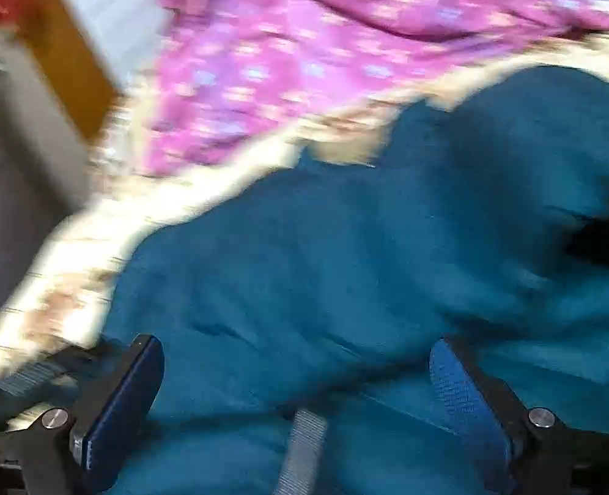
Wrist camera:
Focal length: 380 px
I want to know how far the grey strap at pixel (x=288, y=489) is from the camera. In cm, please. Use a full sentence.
Seen from the camera, the grey strap at pixel (x=288, y=489) lies at a depth of 16 cm.
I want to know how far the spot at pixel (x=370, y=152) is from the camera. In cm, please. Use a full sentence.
Seen from the camera, the spot at pixel (x=370, y=152) lies at a depth of 43 cm.
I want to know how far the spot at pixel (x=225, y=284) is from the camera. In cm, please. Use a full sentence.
Seen from the camera, the spot at pixel (x=225, y=284) lies at a depth of 24 cm.
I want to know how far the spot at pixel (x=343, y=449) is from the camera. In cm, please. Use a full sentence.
Seen from the camera, the spot at pixel (x=343, y=449) lies at a depth of 17 cm.
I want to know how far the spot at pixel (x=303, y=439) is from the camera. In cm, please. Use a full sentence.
Seen from the camera, the spot at pixel (x=303, y=439) lies at a depth of 18 cm.
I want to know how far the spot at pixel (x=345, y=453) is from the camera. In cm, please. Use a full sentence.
Seen from the camera, the spot at pixel (x=345, y=453) lies at a depth of 16 cm.
